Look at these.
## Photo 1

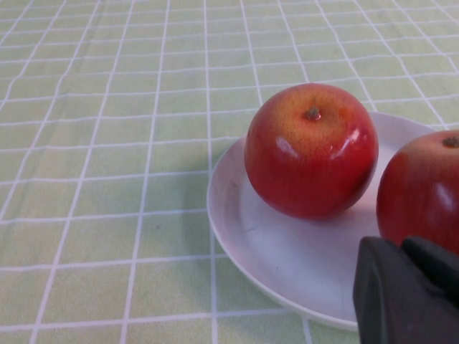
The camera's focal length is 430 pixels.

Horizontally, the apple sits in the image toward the right.
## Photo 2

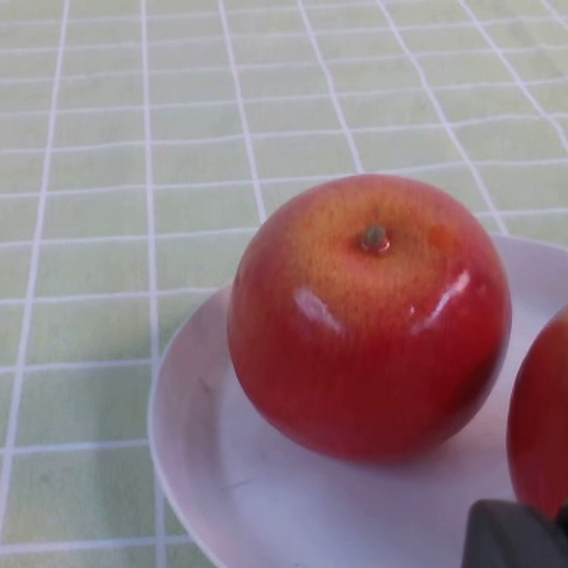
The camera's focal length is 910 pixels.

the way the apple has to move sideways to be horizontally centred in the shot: left.
